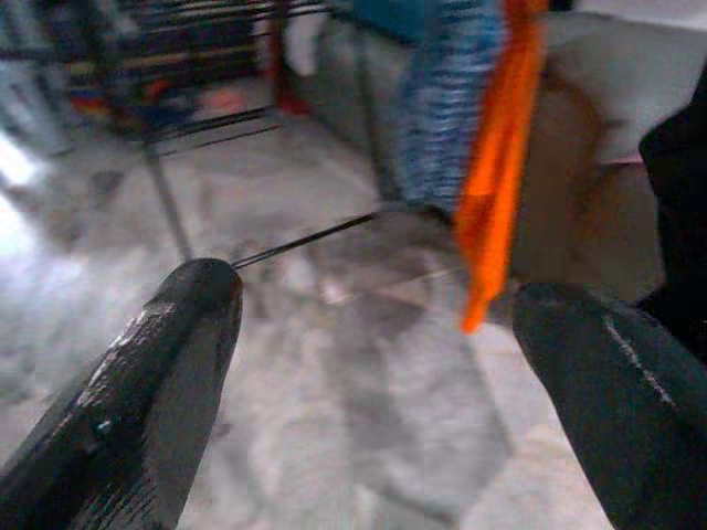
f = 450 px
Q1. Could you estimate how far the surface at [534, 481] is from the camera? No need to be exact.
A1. The depth of the surface at [534, 481] is 73 centimeters.

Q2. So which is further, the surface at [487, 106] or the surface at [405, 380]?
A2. Between the surface at [487, 106] and the surface at [405, 380], the object deeper in the scene is the surface at [405, 380].

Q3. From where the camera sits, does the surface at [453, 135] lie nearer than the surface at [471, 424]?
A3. Yes.

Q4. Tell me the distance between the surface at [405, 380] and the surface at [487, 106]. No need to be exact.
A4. Going straight from the surface at [405, 380] to the surface at [487, 106] covers 51 centimeters.

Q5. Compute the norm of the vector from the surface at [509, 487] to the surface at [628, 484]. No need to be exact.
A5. The distance separating the surface at [509, 487] and the surface at [628, 484] is roughly 76 centimeters.

